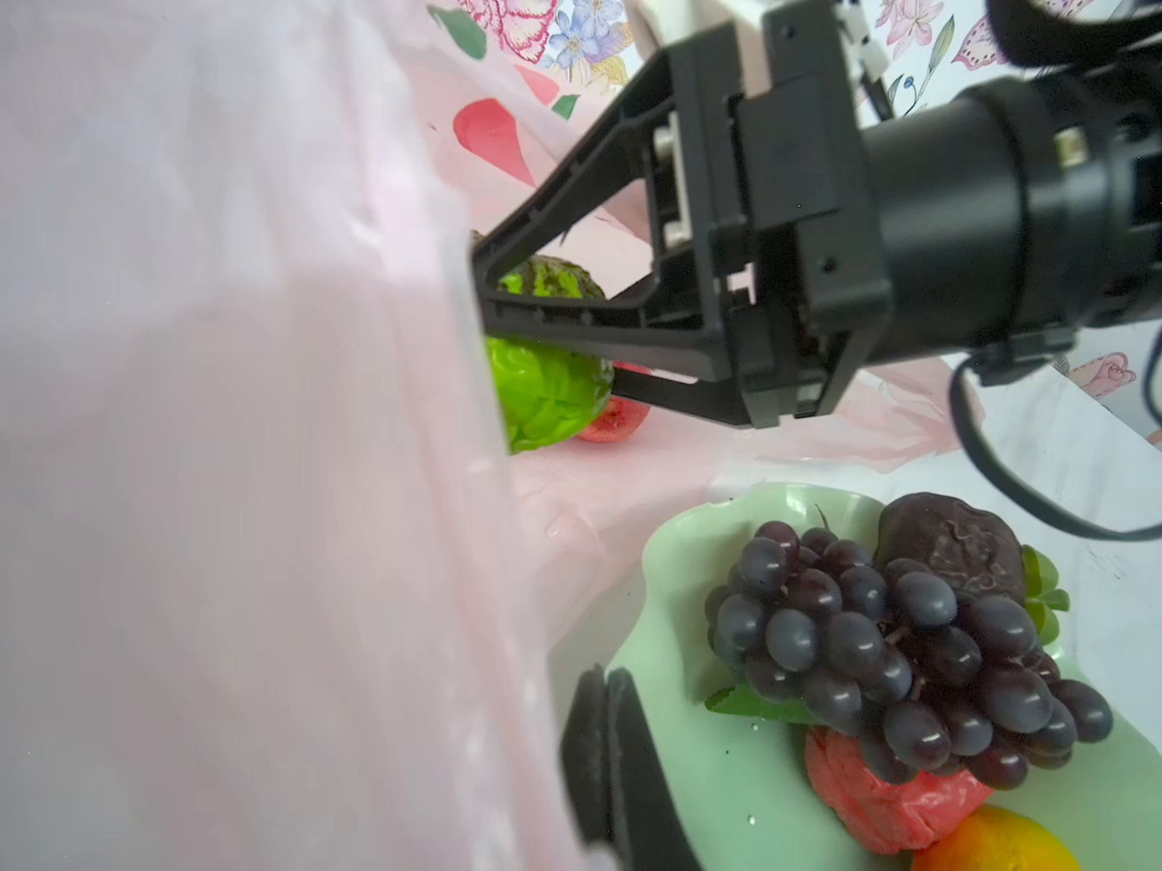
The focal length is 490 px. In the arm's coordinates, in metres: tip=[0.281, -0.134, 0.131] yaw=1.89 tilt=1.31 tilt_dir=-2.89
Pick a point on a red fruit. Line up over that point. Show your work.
Red fruit: pixel (897, 818)
Going straight down, the gripper lands at: (517, 842)
Gap right in the image ≈ 0.130 m
Gap up in the image ≈ 0.003 m
Image right, in the arm's axes = (cos(yaw), sin(yaw)) = (cos(1.89), sin(1.89)) = (-0.314, 0.949)
Image up, in the arm's axes = (-sin(yaw), cos(yaw)) = (-0.949, -0.314)
Move = gap right · image right + gap up · image up = 0.130 · (-0.314, 0.949) + 0.003 · (-0.949, -0.314) = (-0.044, 0.122) m
New position = tip + move = (0.281, -0.134) + (-0.044, 0.122) = (0.237, -0.012) m
Length of the move = √((-0.044)² + 0.122²) = 0.130 m
Lined up already (within 0.02 m)? 0.130 ≥ 0.02, so no
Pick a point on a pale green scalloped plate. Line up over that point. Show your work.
Pale green scalloped plate: pixel (1119, 808)
Going straight down, the gripper lands at: (517, 842)
Gap right in the image ≈ 0.228 m
Gap up in the image ≈ 0.009 m
Image right, in the arm's axes = (cos(yaw), sin(yaw)) = (cos(1.89), sin(1.89)) = (-0.314, 0.949)
Image up, in the arm's axes = (-sin(yaw), cos(yaw)) = (-0.949, -0.314)
Move = gap right · image right + gap up · image up = 0.228 · (-0.314, 0.949) + 0.009 · (-0.949, -0.314) = (-0.080, 0.214) m
New position = tip + move = (0.281, -0.134) + (-0.080, 0.214) = (0.201, 0.080) m
Length of the move = √((-0.080)² + 0.214²) = 0.228 m
Lined up already (within 0.02 m)? 0.228 ≥ 0.02, so no
